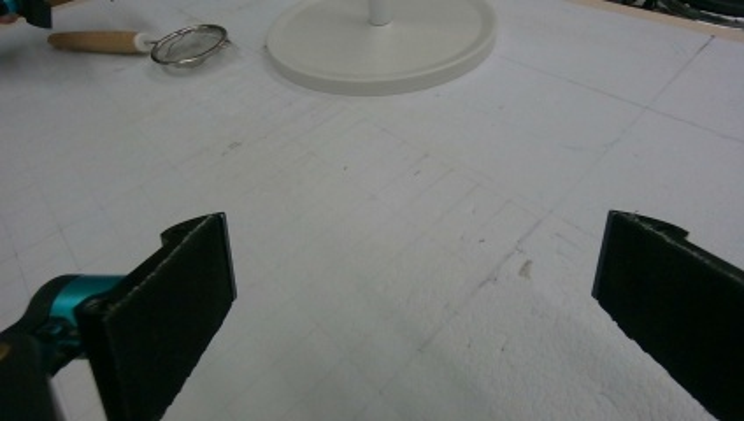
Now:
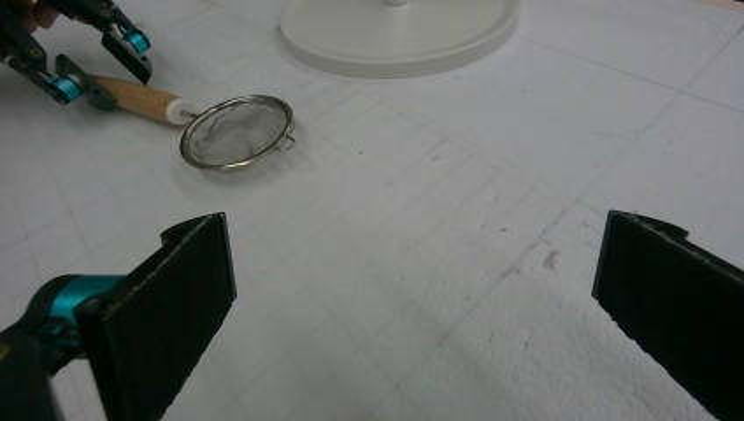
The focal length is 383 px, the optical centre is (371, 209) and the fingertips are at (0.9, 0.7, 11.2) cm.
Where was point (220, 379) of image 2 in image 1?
[210, 390]
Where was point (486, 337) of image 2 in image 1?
[465, 343]
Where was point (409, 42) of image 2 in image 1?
[392, 61]
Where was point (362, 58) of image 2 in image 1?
[347, 77]
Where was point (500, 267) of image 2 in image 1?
[478, 276]
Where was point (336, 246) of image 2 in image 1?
[322, 258]
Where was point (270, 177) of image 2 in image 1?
[259, 192]
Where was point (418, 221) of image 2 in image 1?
[400, 234]
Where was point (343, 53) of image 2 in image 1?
[328, 71]
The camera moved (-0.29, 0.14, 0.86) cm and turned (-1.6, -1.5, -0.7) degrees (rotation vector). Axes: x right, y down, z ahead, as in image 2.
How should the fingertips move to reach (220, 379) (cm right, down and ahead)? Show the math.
Match in image 1: (210, 390)
Lens distortion: small
With the camera's turn undone = (210, 390) rotated by (1.6, 1.5, 0.7) degrees = (222, 373)
Disparity in y = 373 - 379 = -6 px, too small to triangulate
Depth by eye ≈ 14.8 cm
Right of the camera = (x - centre x) * depth / focal length = (220 - 371) * 14.8 / 383 = -5.8 cm
Down from the camera = (y - centre y) * depth / focal length = (379 - 209) * 14.8 / 383 = 6.6 cm
From the fingertips = (right, down, depth) - fingertips = (-5.8, 6.6, 14.8) - (0.9, 0.7, 11.2) = (-6.7, 5.9, 3.6) cm
Is that point where the fingertips would close? no
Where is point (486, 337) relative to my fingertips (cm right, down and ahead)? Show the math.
Match in image 1: (465, 343)
Lens distortion: small
With the camera's turn undone = (465, 343) rotated by (1.6, 1.5, 0.7) degrees = (473, 333)
Disparity in x = 473 - 486 = -13 px
Pixels from centre = 473 - 371 = 102 px
Depth = (focal length * move right - pixels from centre * move ahead) / disparity = (383 * (-0.29) - 102 * 0.86) / (-13) = (-111.07 - 87.72) / (-13) = -198.79 / (-13) = 15.3 cm
Right of the camera = (x - centre x) * depth / focal length = (486 - 371) * 15.3 / 383 = 4.6 cm
Down from the camera = (y - centre y) * depth / focal length = (337 - 209) * 15.3 / 383 = 5.1 cm
From the fingertips = (right, down, depth) - fingertips = (4.6, 5.1, 15.3) - (0.9, 0.7, 11.2) = (3.7, 4.4, 4.1) cm
Is that point where the fingertips would close? no
